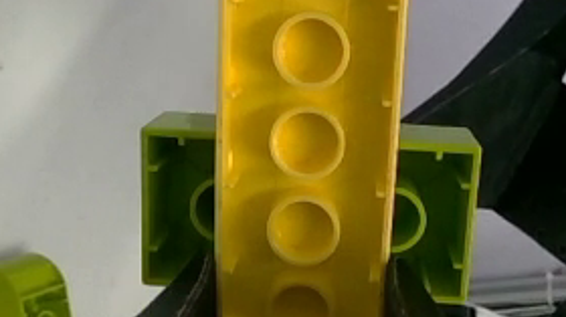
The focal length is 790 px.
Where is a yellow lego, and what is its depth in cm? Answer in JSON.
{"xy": [310, 29], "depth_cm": 12.7}
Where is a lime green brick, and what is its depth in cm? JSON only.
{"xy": [23, 291], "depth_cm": 33.6}
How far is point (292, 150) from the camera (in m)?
0.131
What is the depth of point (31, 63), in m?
0.390
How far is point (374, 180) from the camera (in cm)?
13.3
